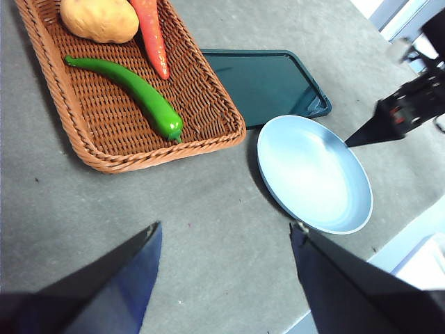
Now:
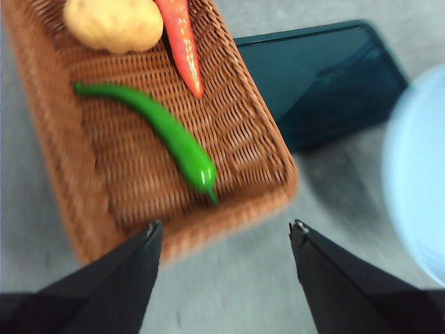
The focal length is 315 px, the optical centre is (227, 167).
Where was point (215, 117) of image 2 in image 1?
[179, 95]
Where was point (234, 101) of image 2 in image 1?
[195, 80]
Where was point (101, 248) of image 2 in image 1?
[96, 149]
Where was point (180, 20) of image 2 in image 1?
[152, 21]
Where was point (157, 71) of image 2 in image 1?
[131, 59]
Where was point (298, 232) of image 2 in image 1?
on the gripper
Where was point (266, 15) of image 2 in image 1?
[215, 38]
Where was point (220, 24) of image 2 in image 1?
[182, 27]
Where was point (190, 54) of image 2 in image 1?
[159, 46]
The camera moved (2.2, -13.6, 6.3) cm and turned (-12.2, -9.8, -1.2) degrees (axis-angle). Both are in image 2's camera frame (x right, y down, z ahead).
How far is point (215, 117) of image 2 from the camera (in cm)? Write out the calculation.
In image 1: (179, 95)
Lens distortion: small
With the camera's turn undone = (179, 95) rotated by (12.2, 9.8, 1.2) degrees = (234, 20)
Shift in y = 20 - 117 = -97 px
Pixels from centre = 20 - 167 = -147 px
Depth = (focal length * move down - pixels from centre * move ahead) / shift = (315 * (-13.6) - (-147) * 6.3) / (-97) = (-4284 - (-926.1)) / (-97) = -3357.9 / (-97) = 34.6 cm
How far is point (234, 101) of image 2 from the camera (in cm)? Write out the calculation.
In image 1: (195, 80)
Lens distortion: small
With the camera's turn undone = (195, 80) rotated by (12.2, 9.8, 1.2) degrees = (252, 2)
Shift in y = 2 - 101 = -99 px
Pixels from centre = 2 - 167 = -165 px
Depth = (focal length * move down - pixels from centre * move ahead) / shift = (315 * (-13.6) - (-165) * 6.3) / (-99) = (-4284 - (-1039.5)) / (-99) = -3244.5 / (-99) = 32.8 cm
